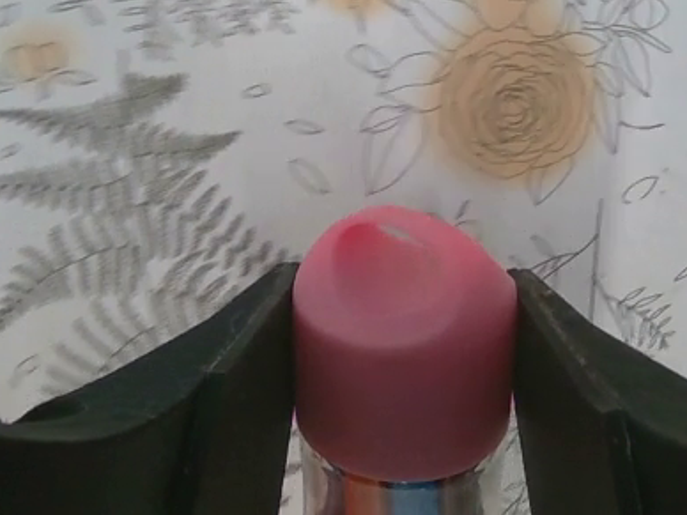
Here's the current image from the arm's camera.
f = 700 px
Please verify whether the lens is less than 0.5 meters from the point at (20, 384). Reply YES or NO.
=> YES.
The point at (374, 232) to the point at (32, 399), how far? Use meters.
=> Roughly 0.14 meters.
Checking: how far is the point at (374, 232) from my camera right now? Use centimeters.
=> 12 centimeters or so.
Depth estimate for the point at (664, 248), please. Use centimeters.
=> Roughly 19 centimeters.
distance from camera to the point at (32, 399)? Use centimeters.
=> I'd say 22 centimeters.
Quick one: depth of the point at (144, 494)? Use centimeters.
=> I'd say 7 centimeters.
